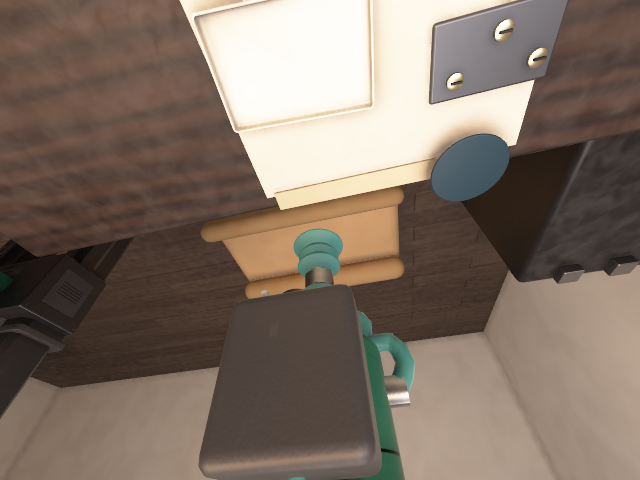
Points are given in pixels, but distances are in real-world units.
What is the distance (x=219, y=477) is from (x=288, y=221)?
4.095ft

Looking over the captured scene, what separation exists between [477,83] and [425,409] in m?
2.67

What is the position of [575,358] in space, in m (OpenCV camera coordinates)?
(1.436, 0.666, 1.504)

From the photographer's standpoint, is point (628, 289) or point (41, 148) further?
point (628, 289)

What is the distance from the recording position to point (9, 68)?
39.8 centimetres

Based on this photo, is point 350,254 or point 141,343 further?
point 141,343

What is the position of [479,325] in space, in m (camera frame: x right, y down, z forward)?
(1.547, 0.829, 2.594)

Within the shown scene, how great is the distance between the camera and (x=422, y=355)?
265.6 cm

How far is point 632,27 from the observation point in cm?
39.0

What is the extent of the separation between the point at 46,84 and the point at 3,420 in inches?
168.72

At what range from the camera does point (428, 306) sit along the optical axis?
232.6 centimetres

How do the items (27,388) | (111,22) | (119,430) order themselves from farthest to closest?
(27,388) > (119,430) > (111,22)

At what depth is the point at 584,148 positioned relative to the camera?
1.898 ft

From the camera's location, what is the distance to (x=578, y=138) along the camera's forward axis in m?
0.51

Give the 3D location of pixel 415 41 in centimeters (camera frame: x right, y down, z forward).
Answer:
(14.0, -29.1, 39.2)

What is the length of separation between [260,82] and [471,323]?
284.0 centimetres

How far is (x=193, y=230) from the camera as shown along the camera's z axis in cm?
163.6

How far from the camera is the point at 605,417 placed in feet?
4.50

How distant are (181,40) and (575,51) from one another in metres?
0.59

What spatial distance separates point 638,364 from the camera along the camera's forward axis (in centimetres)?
114.5

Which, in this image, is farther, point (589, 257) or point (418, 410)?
point (418, 410)

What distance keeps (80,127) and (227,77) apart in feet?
0.91

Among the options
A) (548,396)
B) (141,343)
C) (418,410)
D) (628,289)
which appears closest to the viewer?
(628,289)
